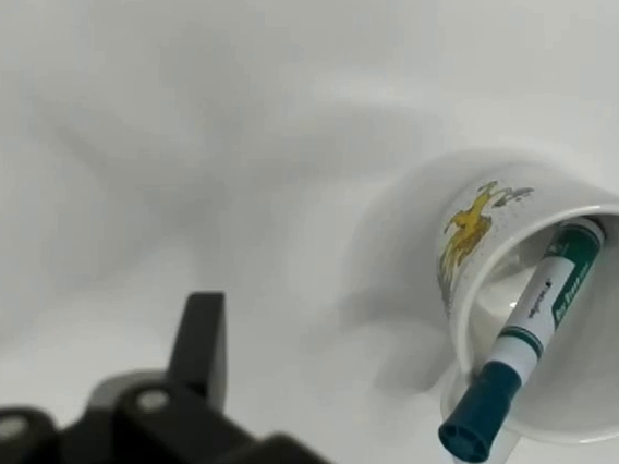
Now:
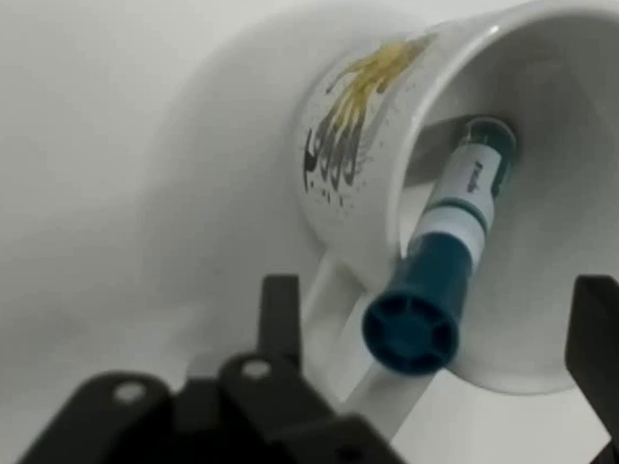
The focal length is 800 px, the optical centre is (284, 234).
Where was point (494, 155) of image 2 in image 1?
[567, 267]
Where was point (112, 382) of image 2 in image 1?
on the gripper
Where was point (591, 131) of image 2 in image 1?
out of view
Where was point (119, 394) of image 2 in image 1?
on the gripper
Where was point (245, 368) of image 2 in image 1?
on the gripper
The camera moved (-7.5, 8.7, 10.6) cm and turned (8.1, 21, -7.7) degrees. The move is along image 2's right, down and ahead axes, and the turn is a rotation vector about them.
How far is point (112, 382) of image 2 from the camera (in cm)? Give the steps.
Match in image 1: it moves with the camera, so can't triangulate
Depth ≈ 11.7 cm
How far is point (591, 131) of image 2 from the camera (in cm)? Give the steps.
Match in image 1: out of view, so can't triangulate
Depth ≈ 22.6 cm
